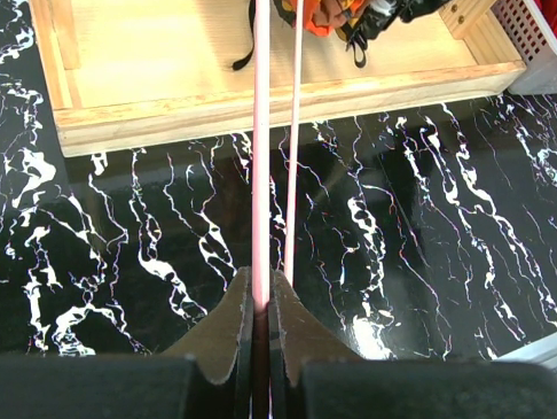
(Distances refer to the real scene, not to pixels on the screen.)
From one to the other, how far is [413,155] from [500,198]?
4.87 inches

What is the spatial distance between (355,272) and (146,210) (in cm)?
21.3

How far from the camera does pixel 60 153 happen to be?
40.8 cm

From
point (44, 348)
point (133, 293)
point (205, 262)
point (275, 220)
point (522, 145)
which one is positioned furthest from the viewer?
point (522, 145)

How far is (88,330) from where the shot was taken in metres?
0.35

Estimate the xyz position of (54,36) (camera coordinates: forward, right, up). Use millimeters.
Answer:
(397, -201, 155)

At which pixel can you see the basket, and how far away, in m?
(544, 45), 0.563 m

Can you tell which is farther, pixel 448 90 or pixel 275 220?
pixel 448 90

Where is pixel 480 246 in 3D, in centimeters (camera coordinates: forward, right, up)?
(51.2, 23.1, -4.2)

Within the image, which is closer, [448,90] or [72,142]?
[72,142]

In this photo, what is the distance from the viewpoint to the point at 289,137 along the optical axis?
494 mm

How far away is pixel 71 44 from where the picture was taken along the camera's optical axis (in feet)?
1.36

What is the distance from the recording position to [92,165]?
0.41 metres

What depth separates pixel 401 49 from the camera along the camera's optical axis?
603 mm

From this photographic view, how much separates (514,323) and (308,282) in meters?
0.24

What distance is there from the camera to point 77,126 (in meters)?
0.37

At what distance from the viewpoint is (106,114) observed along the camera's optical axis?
38.1cm

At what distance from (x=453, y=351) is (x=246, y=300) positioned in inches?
15.77

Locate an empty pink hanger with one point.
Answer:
[260, 115]
